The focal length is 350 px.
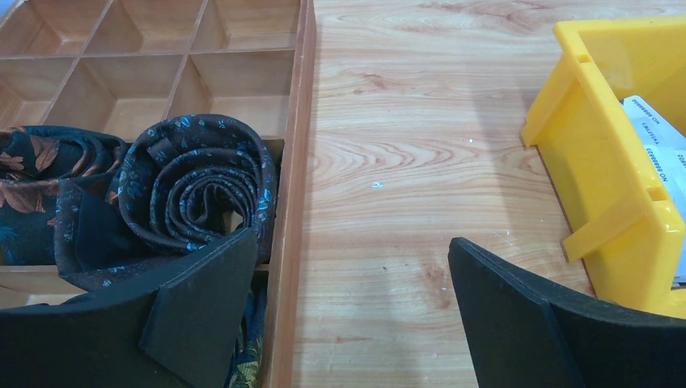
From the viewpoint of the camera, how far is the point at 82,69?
261mm

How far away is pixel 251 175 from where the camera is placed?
0.683 ft

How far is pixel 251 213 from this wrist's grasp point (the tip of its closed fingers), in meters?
0.078

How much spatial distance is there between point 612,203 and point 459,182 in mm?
92

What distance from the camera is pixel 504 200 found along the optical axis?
24.1 cm

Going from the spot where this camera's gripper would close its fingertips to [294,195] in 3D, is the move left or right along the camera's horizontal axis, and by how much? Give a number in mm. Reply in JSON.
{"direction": "left", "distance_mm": 32}

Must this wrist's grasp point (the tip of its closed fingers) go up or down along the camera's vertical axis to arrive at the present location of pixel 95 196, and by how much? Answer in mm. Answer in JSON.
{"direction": "up", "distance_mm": 19}

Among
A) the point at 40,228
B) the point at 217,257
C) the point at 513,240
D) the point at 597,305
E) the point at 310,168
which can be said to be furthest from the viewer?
the point at 310,168

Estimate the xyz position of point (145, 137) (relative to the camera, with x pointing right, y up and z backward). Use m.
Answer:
(-0.116, 0.034, -0.196)

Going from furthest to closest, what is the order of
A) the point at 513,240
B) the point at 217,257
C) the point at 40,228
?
the point at 513,240
the point at 40,228
the point at 217,257

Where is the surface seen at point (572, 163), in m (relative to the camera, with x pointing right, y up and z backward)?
(0.139, 0.021, -0.216)

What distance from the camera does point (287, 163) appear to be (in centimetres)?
20.4

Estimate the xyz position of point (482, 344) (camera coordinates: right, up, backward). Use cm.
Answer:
(4.3, -4.7, -11.1)

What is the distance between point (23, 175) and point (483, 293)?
224 mm

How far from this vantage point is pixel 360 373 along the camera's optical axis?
191 mm

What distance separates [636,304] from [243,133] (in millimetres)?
215

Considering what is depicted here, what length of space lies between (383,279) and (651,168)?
0.480 ft

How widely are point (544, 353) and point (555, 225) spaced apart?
180mm

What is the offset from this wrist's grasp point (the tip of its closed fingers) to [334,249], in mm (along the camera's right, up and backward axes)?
(-9, -15, -79)

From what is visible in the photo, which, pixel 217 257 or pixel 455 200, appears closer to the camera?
pixel 217 257

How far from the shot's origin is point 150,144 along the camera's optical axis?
198 millimetres

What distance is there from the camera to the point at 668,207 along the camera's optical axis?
0.487ft

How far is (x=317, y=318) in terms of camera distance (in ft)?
0.679

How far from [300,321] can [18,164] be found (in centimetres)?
17.0

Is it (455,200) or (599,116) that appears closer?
(599,116)

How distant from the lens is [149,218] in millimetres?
189

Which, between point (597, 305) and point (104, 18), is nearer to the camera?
point (597, 305)
